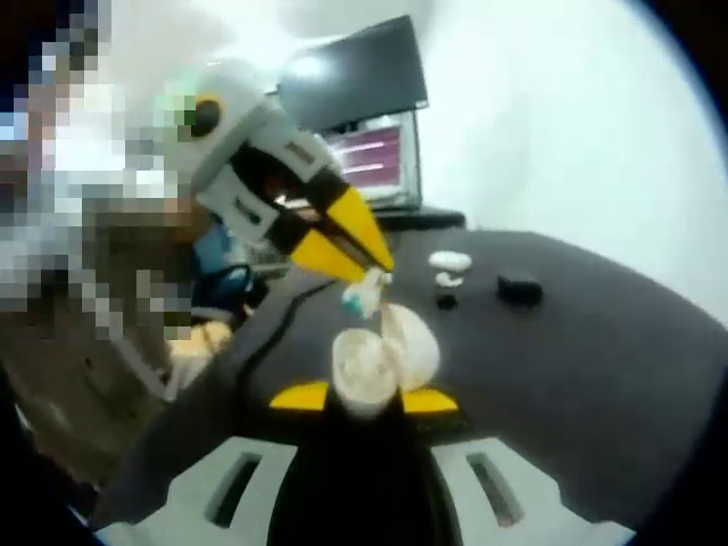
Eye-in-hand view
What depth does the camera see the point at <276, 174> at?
13.8cm.
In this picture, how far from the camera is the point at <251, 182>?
13.0cm.
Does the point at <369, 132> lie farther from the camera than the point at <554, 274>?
Yes.
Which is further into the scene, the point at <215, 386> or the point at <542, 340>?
The point at <542, 340>.
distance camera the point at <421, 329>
10.2cm.
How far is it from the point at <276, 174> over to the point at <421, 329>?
12.5cm.
